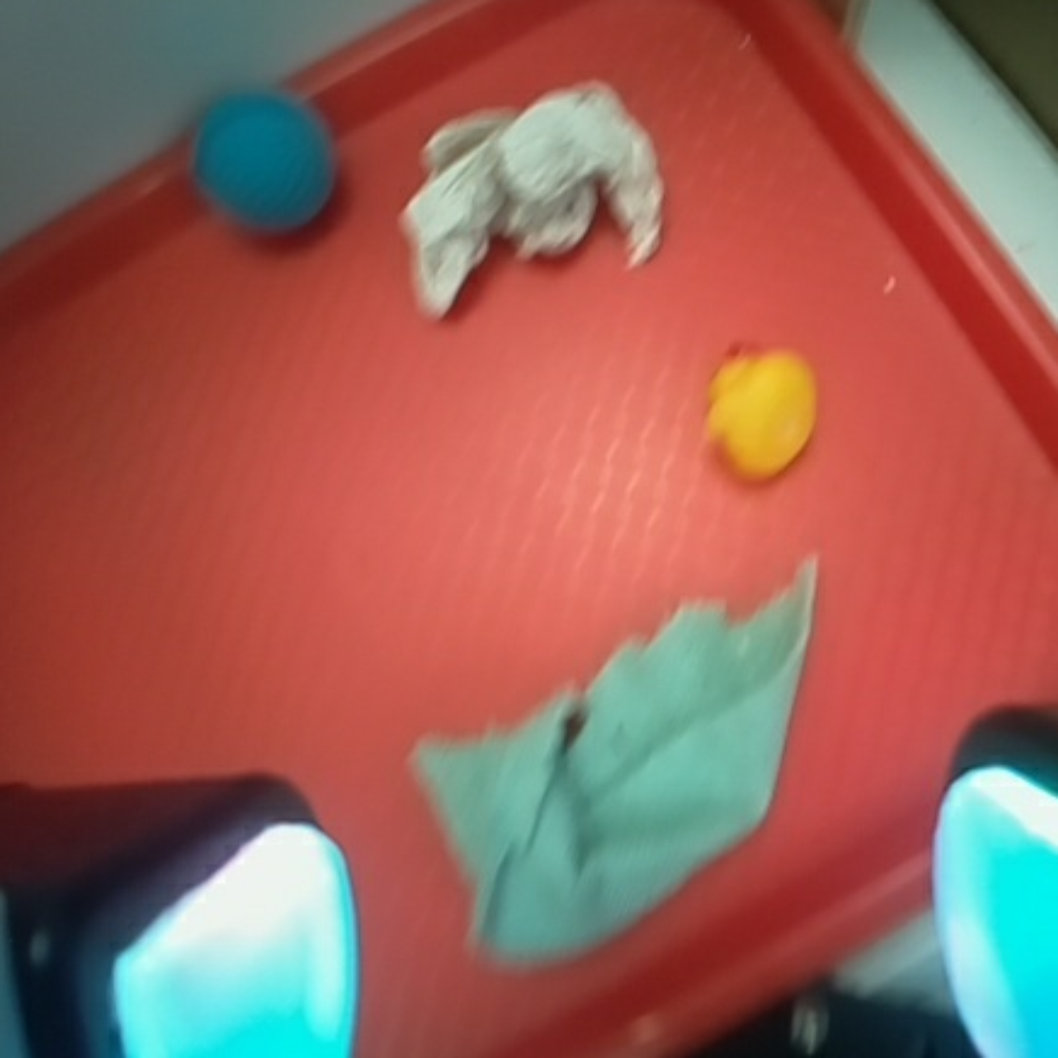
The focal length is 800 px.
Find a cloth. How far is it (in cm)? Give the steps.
Location: (579, 812)
Edge pixels: (602, 668), (703, 864)
Span in the image = √((703 − 602)² + (864 − 668)²) = 220 px
True span ≈ 5.6 cm
Distance from the camera = focal length × true span ÷ span in the image = 800 × 5.6 ÷ 220 = 20.4 cm
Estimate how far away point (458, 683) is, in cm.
22.2
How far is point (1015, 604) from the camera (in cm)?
22.1
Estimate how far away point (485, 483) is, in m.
0.231
